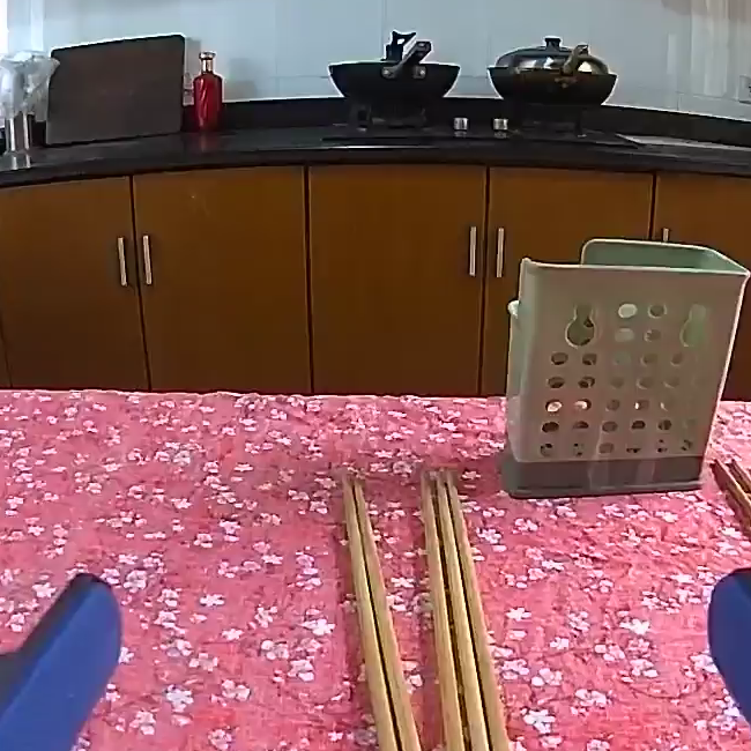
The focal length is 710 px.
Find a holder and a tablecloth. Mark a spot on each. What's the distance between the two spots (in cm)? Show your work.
Holder: pixel (623, 370), depth ≈ 38.8 cm
Tablecloth: pixel (73, 507), depth ≈ 38.6 cm
Gap in the image plane ≈ 33.2 cm
Depth gap = 38.8 − 38.6 = 0.2 cm
Straight-line distance = √(gap in the image plane² + depth gap²) = √(33.2² + 0.2²) = 33.2 cm
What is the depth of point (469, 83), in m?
1.876
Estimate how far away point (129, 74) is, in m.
1.733
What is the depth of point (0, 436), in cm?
46.1
